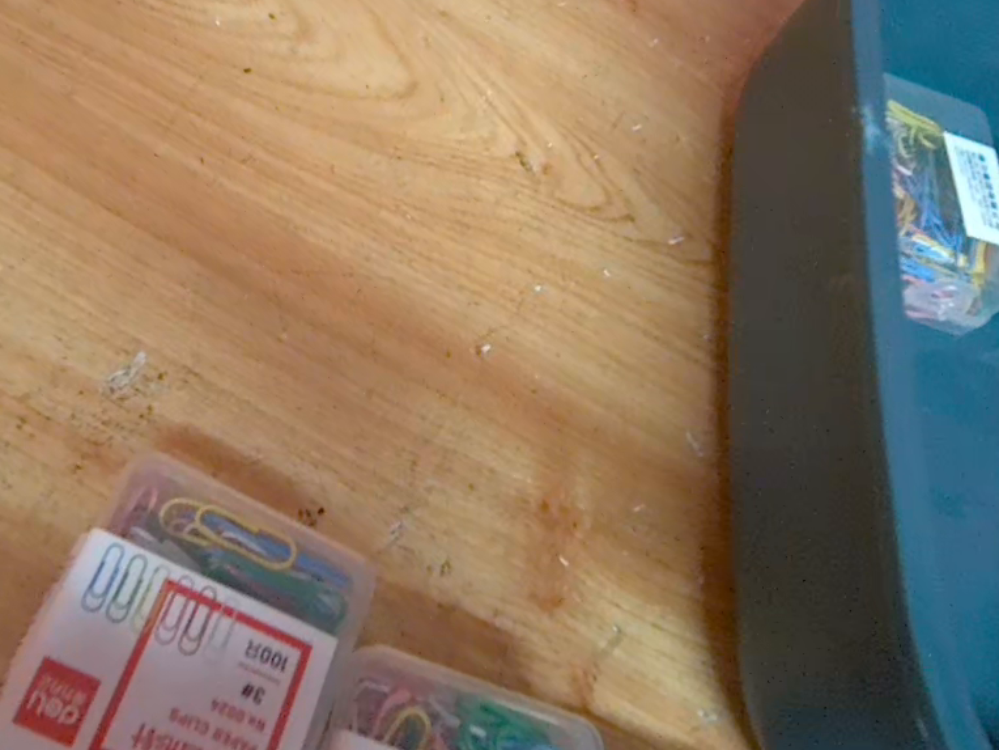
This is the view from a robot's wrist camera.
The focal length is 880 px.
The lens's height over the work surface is 18.5 cm.
